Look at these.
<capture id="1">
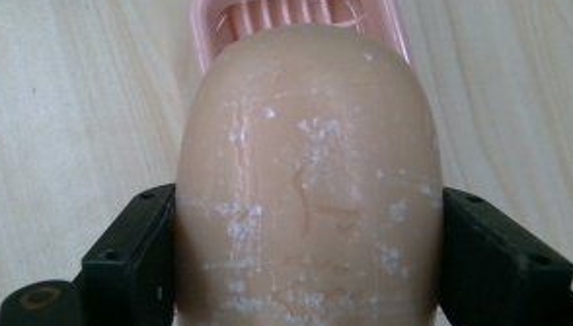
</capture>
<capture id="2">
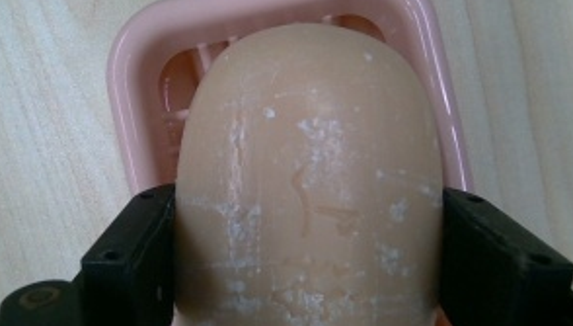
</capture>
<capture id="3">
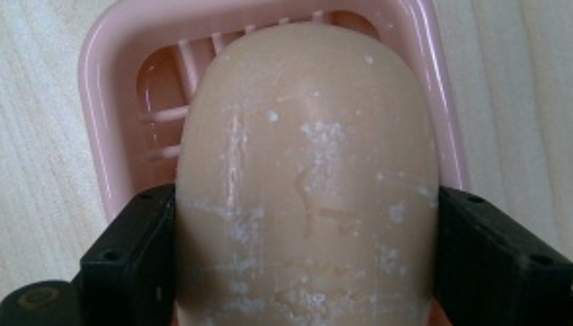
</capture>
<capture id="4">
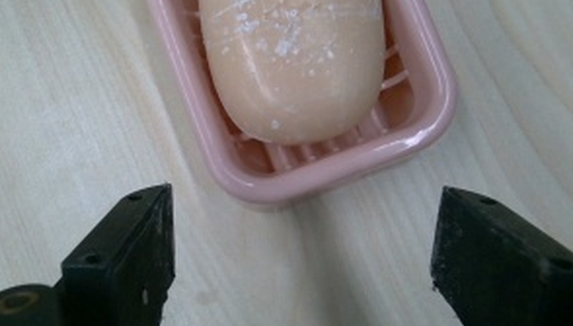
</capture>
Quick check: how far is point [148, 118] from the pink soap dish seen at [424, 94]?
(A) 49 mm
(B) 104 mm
(B)
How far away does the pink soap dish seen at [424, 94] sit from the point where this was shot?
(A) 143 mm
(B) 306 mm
(A)
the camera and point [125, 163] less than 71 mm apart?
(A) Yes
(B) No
(B)
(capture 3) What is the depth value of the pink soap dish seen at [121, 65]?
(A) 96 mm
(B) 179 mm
(A)
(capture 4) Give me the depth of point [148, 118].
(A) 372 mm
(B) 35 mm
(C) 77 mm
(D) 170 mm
(D)
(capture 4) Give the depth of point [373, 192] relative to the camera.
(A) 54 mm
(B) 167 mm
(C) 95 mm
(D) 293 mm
(B)
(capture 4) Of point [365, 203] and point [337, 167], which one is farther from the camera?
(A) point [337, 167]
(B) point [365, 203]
(B)
